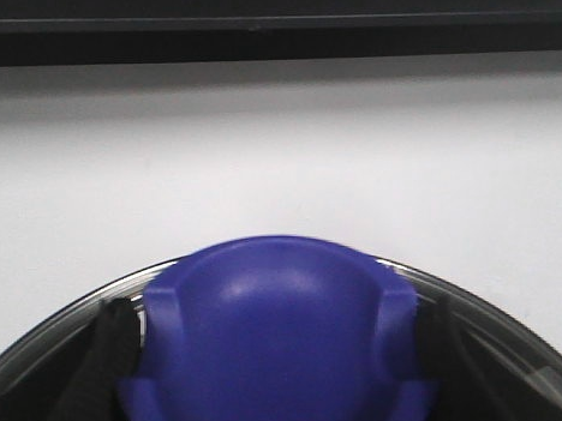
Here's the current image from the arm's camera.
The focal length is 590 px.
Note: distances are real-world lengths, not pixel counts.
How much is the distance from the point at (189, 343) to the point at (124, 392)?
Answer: 1.9 cm.
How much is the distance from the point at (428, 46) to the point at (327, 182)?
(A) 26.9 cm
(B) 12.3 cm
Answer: (B) 12.3 cm
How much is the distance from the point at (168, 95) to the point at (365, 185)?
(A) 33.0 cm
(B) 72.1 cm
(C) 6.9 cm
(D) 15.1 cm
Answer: (D) 15.1 cm
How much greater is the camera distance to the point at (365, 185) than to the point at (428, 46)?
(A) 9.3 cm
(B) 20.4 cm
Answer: (A) 9.3 cm
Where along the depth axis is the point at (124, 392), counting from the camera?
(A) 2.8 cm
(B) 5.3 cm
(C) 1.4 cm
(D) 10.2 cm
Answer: (D) 10.2 cm
